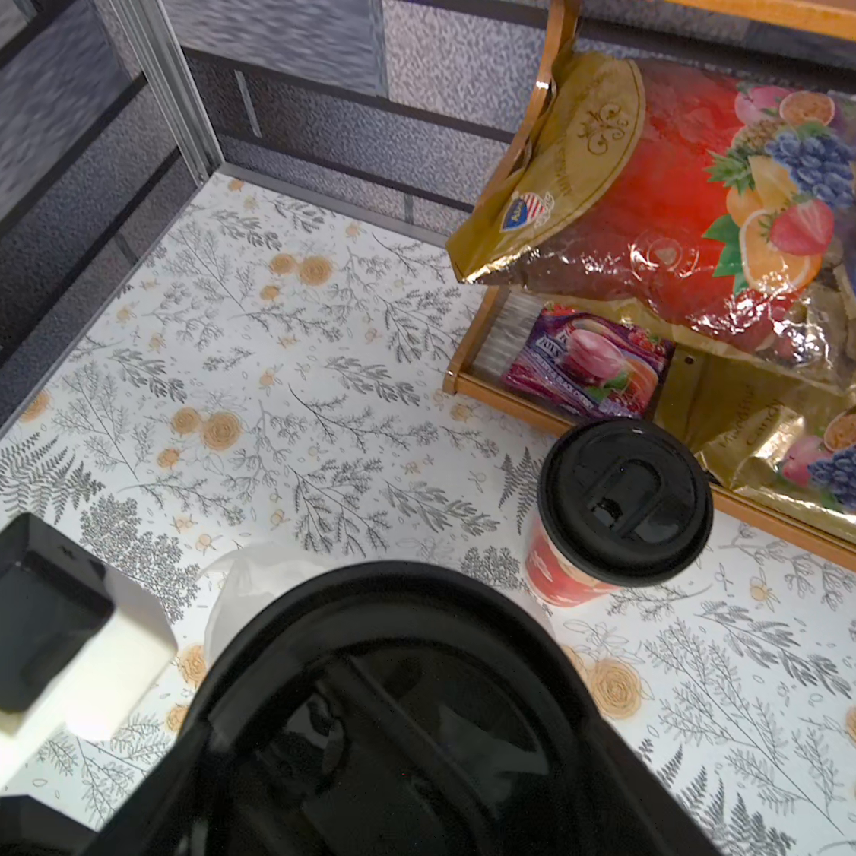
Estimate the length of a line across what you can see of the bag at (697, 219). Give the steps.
Actual size ~ 16.0 cm
Edges: (668, 336), (732, 79)
Size in pixels = sqrt((732 - 668)**2 + (336 - 79)**2) = 265 px
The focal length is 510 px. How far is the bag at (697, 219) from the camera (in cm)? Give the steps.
Depth = focal length * actual size / size in pixels = 510 * 16.0 / 265 = 30.8 cm
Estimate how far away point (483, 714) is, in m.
0.088
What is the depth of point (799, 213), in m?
0.281
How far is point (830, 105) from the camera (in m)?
0.315
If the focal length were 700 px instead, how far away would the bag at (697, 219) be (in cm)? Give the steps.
Depth = focal length * actual size / size in pixels = 700 * 16.0 / 265 = 42.3 cm
